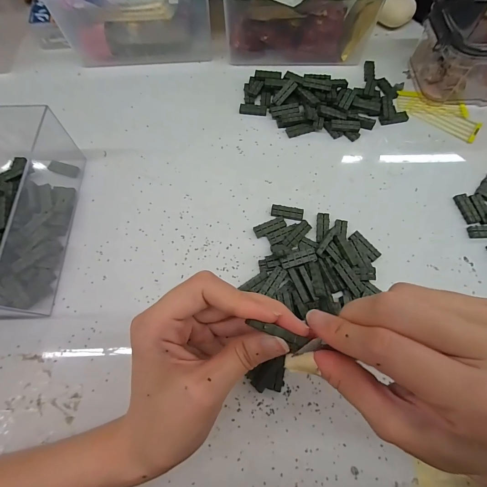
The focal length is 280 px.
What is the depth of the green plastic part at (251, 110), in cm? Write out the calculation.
Endpoints: (239, 108), (266, 111)
Physical size: about 3.3 cm
Apparent size = sqrt((266 - 239)^2 + (111 - 108)^2) = 27 px
Distance = focal length * physical size / apparent size = 280 * 3.3 / 27 = 34.2 cm
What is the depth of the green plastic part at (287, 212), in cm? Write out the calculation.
Endpoints: (271, 209), (303, 215)
Physical size: about 3.3 cm
Apparent size = sqrt((303 - 271)^2 + (215 - 209)^2) = 33 px
Distance = focal length * physical size / apparent size = 280 * 3.3 / 33 = 28.0 cm
